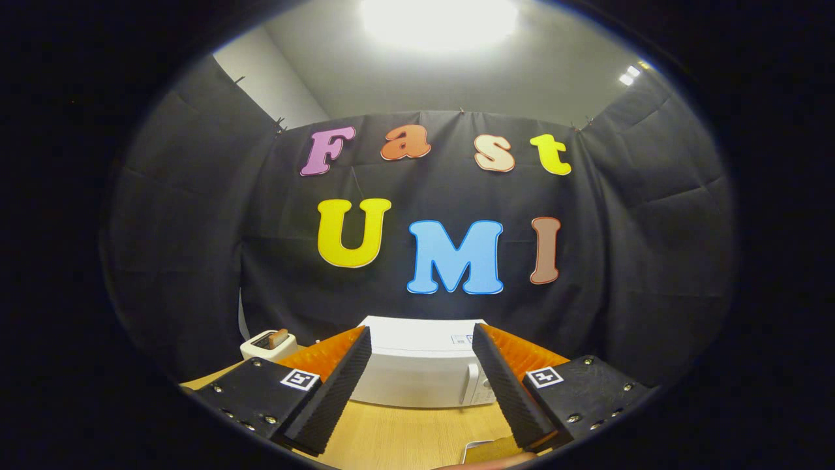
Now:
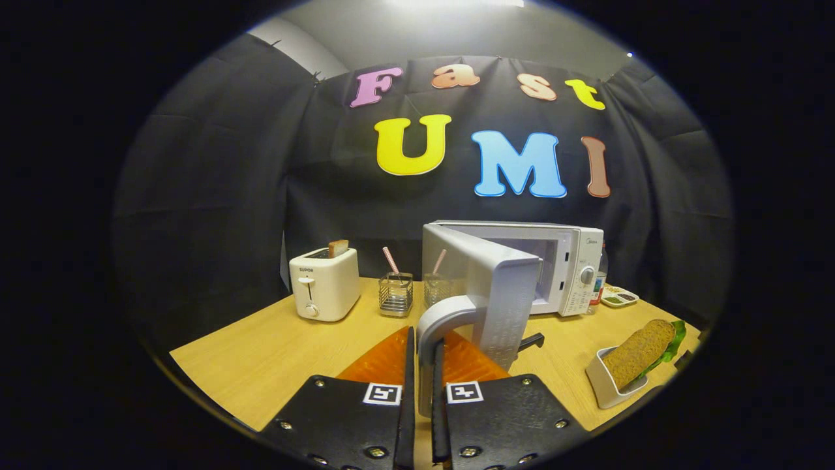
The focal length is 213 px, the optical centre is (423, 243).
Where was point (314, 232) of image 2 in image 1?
[264, 301]
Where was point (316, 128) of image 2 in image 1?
[268, 195]
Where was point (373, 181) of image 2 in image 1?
[315, 265]
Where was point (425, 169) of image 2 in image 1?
[361, 263]
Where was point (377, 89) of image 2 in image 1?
[327, 155]
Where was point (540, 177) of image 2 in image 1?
[476, 274]
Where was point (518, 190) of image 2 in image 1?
[450, 288]
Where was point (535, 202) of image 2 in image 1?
[469, 298]
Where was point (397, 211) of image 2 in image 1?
[334, 298]
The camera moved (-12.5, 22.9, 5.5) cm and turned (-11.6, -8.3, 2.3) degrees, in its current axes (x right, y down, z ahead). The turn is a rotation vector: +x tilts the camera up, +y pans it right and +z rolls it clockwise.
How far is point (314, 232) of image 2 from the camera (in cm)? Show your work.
In image 1: (264, 301)
Lens distortion: too large to triangulate
Depth by eye ≈ 83.5 cm
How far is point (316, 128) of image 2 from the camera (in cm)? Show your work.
In image 1: (268, 195)
Lens distortion: too large to triangulate
Depth by eye ≈ 80.5 cm
